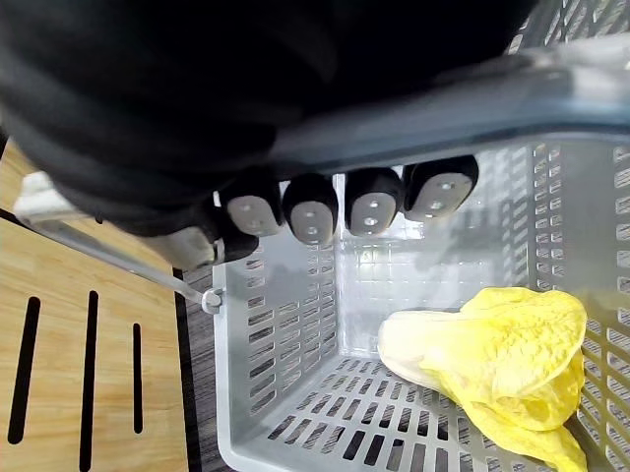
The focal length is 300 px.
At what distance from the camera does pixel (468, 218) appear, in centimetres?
30.8 centimetres.
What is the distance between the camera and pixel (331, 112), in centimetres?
6.3 centimetres.
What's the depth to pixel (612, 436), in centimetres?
15.7 centimetres.
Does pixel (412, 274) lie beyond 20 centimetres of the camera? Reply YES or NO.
YES.
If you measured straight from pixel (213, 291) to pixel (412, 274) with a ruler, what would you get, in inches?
8.8 inches.
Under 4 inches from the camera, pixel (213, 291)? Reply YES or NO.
NO.
